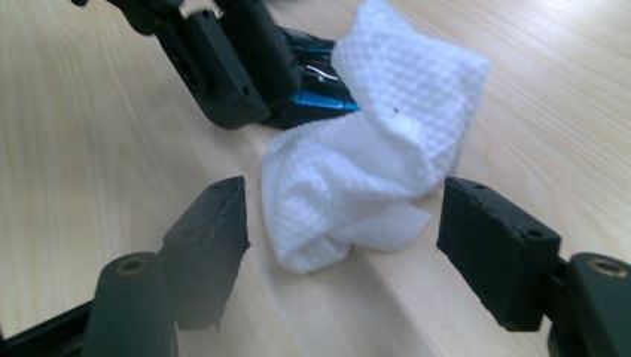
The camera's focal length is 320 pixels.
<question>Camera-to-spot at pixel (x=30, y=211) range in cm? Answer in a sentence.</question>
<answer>The spot at pixel (x=30, y=211) sits 16.5 centimeters from the camera.</answer>
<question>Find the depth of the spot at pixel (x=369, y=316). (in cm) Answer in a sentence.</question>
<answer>The distance from the camera to the spot at pixel (x=369, y=316) comes out to 13.3 centimeters.</answer>
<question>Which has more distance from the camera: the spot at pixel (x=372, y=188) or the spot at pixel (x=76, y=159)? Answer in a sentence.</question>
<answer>Of the spot at pixel (x=76, y=159) and the spot at pixel (x=372, y=188), the more distant from the viewpoint is the spot at pixel (x=76, y=159).</answer>
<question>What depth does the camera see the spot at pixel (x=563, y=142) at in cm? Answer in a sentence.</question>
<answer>The picture puts the spot at pixel (x=563, y=142) at a depth of 18.5 centimeters.</answer>
